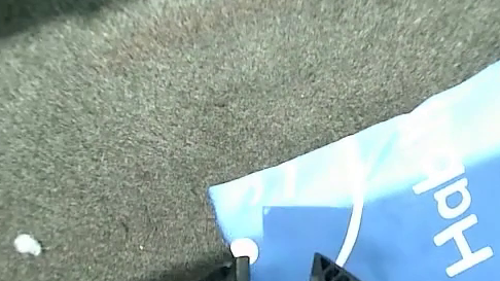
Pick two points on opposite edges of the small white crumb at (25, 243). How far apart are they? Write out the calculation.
Actual size ~ 1.2 cm
Opposite edges: (12, 241), (41, 246)
Apparent size = sqrt((41 - 12)**2 + (246 - 241)**2) = 29 px
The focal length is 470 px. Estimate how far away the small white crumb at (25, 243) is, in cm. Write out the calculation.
Distance from the camera = focal length * actual size / apparent size = 470 * 1.2 / 29 = 19.4 cm
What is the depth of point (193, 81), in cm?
18.2
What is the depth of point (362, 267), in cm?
17.4
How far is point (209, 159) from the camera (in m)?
0.188
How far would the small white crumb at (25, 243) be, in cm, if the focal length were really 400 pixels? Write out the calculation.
Distance from the camera = focal length * actual size / apparent size = 400 * 1.2 / 29 = 16.6 cm
